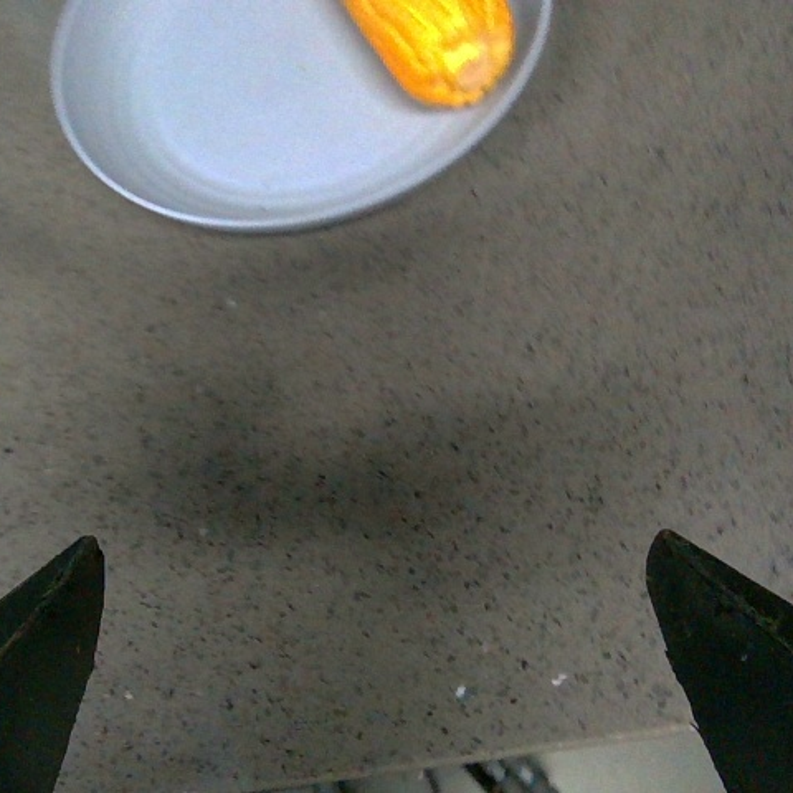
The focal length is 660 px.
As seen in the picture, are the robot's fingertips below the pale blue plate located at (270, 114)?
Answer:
Yes.
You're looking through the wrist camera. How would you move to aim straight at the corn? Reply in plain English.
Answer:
Move the gripper 3.5 centimeters right and 6.6 centimeters up.
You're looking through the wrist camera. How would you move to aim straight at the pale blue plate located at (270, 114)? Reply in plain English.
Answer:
Move the gripper 3.1 centimeters left and 3.4 centimeters up.
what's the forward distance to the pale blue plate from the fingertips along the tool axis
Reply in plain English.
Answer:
About 25.0 centimeters along the axis.
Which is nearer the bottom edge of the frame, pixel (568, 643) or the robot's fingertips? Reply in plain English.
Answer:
Pixel (568, 643) is nearer the bottom of the frame than the robot's fingertips.
